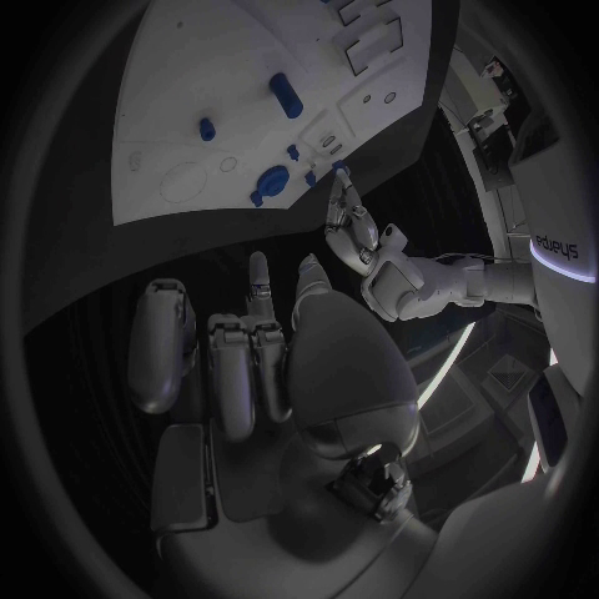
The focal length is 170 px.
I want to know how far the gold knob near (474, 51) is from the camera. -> I don't see a gold knob.
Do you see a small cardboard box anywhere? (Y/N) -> N.
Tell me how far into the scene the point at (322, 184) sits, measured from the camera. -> Close to 40.3 cm.
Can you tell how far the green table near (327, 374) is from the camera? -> No green table in view, so I can't say.
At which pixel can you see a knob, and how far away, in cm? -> (270, 182), 25.8 cm
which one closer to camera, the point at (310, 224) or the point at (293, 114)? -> the point at (293, 114)
